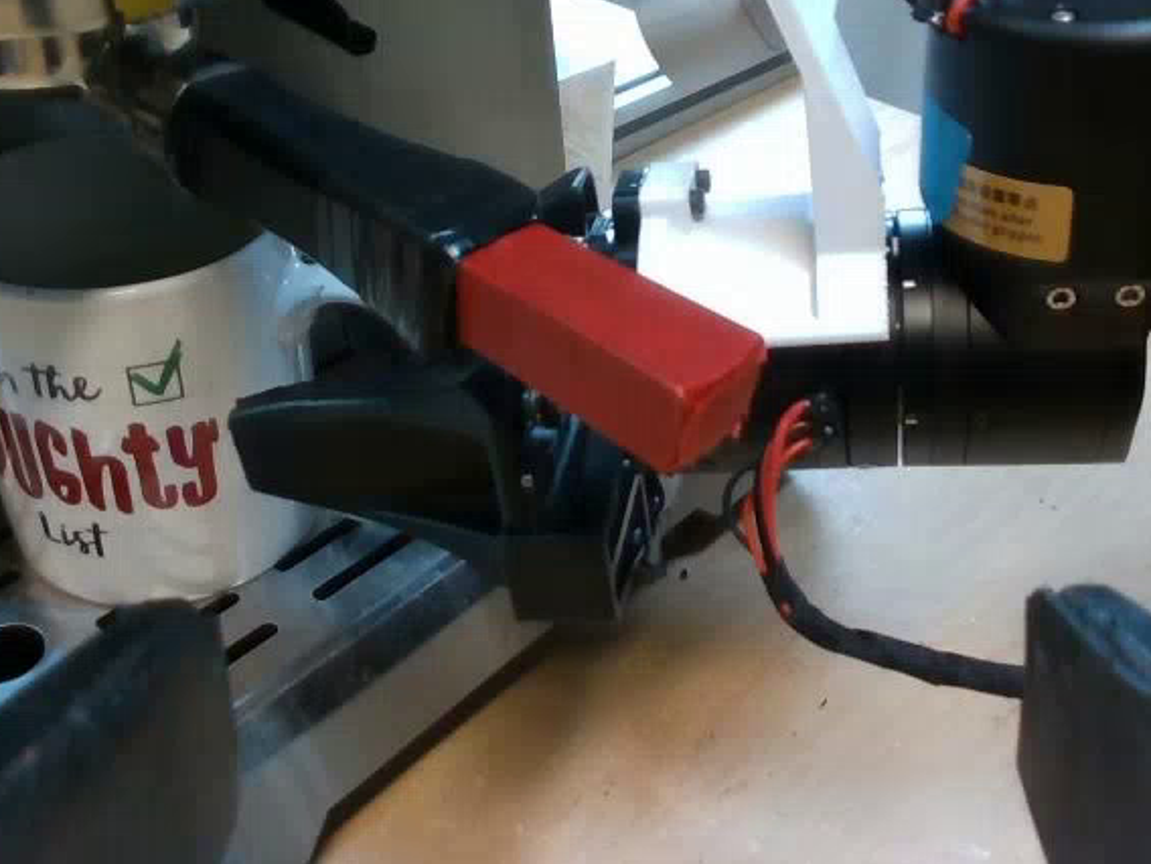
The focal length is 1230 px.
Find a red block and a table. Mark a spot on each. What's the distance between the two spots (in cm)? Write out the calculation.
Red block: pixel (608, 341), depth: about 17.6 cm
Table: pixel (750, 769), depth: about 35.0 cm
Gap in the image plane: about 11.9 cm
Depth gap = 35.0 - 17.6 = 17.4 cm
Total distance = sqrt(gap in the image plane^2 + depth gap^2) = sqrt(11.9^2 + 17.4^2) = 21.1 cm
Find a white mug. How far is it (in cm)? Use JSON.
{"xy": [100, 424], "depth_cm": 27.2}
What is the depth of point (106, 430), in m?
0.274
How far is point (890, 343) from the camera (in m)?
0.252
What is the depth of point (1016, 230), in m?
0.229
